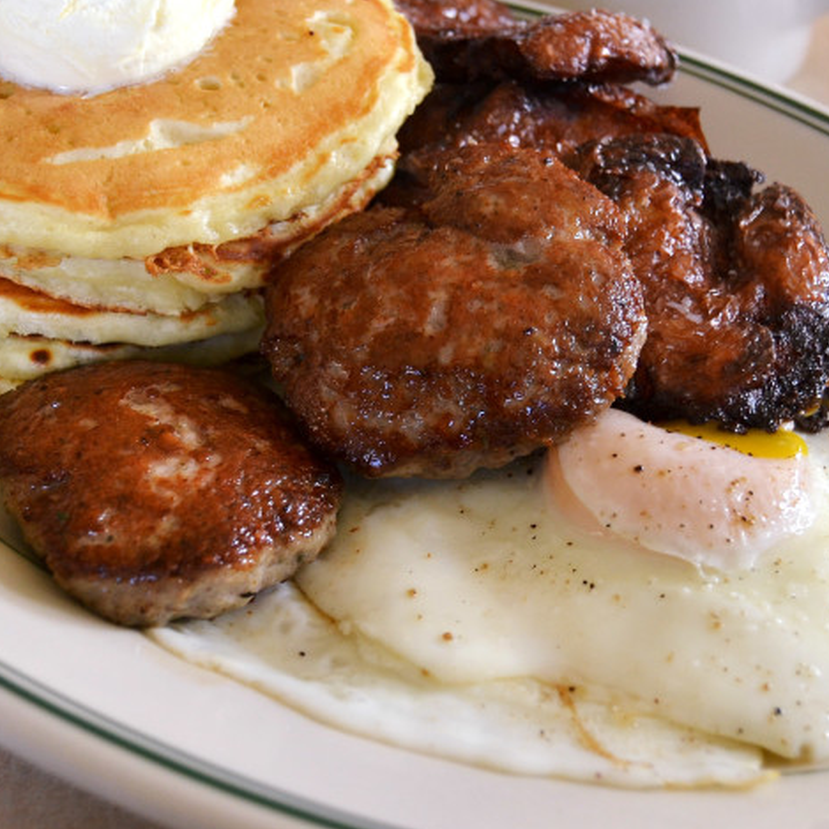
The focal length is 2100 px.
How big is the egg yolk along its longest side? Approx. 41 millimeters.
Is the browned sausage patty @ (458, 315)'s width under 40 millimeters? Nope.
